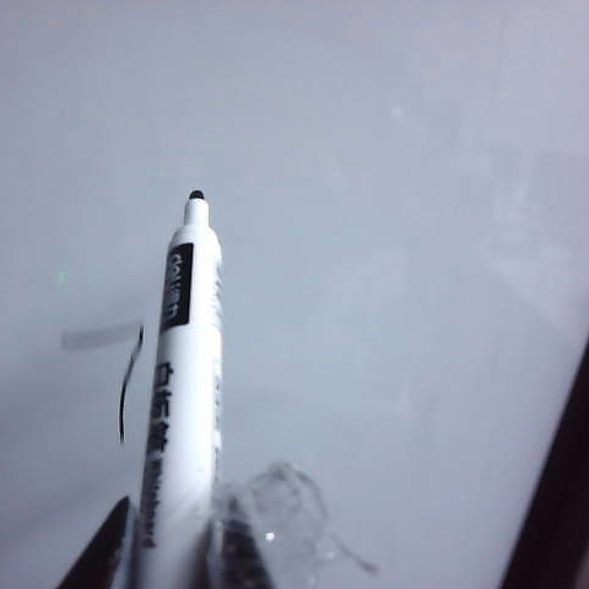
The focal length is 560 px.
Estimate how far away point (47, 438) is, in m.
0.452
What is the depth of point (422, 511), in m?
0.395
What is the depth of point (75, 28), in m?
0.355
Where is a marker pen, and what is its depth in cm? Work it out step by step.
Location: (184, 438)
Edge pixels: (152, 387), (219, 395)
Span in the image = √((219 - 152)² + (395 - 387)²) = 67 px
True span ≈ 1.3 cm
Distance = focal length · true span / span in the image = 560 · 1.3 / 67 = 10.9 cm
